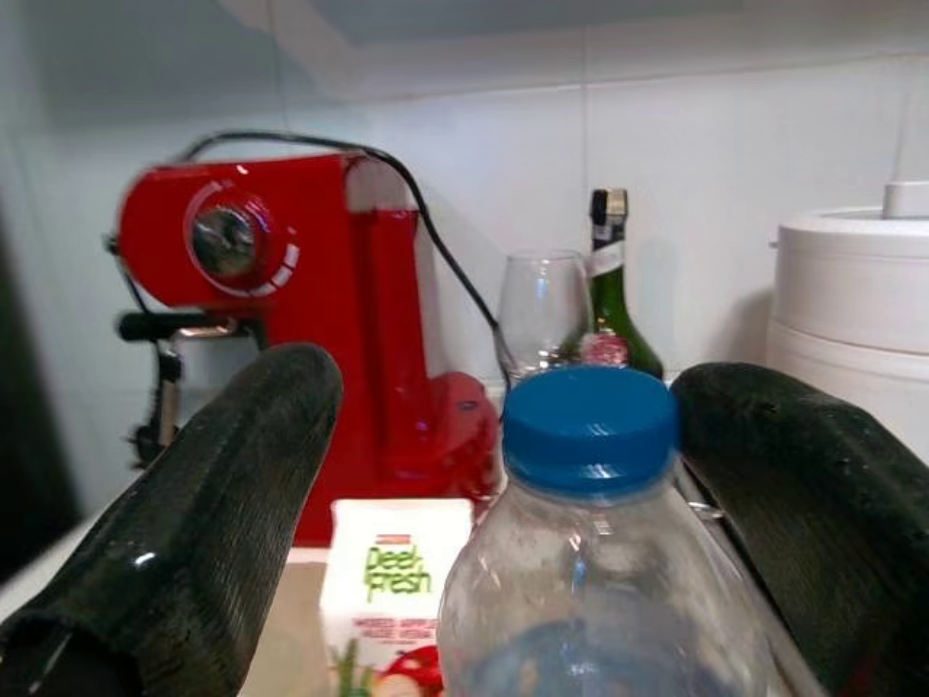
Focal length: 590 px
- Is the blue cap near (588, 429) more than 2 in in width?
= nope
